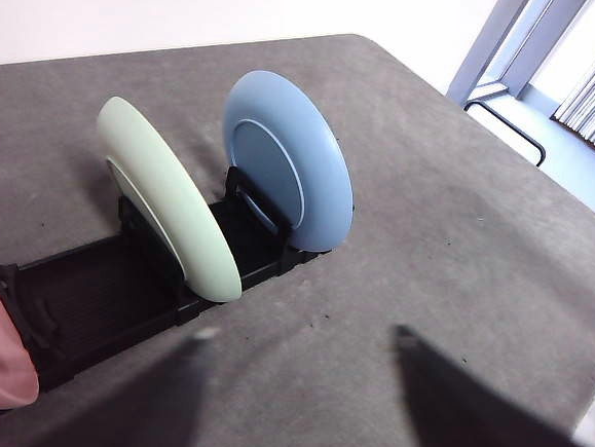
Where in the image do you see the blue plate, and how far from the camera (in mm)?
(x=288, y=159), 412 millimeters

